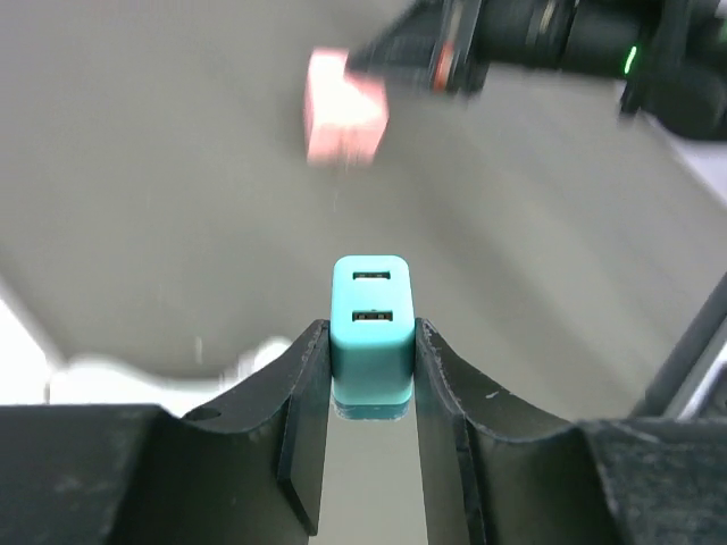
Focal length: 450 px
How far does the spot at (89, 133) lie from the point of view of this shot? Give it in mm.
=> 359mm
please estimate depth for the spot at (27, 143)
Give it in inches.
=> 13.6in
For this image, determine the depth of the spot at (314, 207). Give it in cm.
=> 38.7cm
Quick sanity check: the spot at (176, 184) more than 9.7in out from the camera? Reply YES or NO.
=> YES
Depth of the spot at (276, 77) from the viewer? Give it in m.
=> 0.412m
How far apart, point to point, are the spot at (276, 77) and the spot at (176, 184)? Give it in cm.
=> 13.9cm
